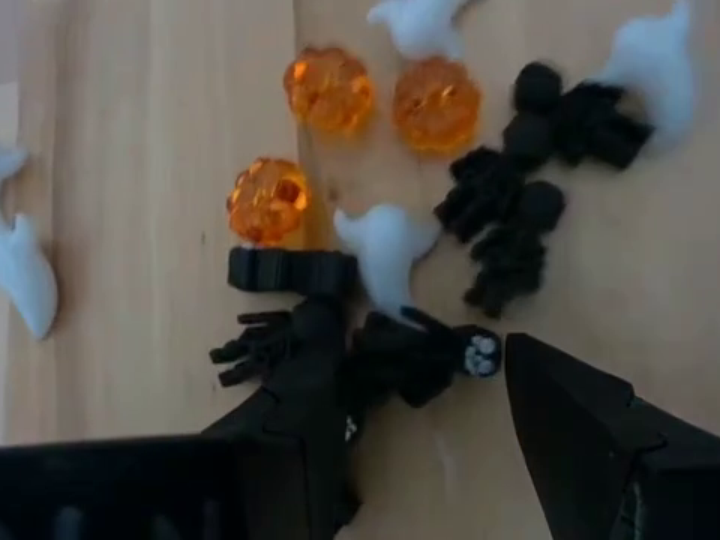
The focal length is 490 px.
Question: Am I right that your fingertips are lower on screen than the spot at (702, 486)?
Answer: no

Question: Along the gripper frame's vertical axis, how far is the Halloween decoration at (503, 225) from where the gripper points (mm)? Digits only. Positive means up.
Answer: 27

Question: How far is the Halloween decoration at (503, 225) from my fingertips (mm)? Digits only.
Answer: 34

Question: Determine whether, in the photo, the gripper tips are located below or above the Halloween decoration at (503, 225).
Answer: below

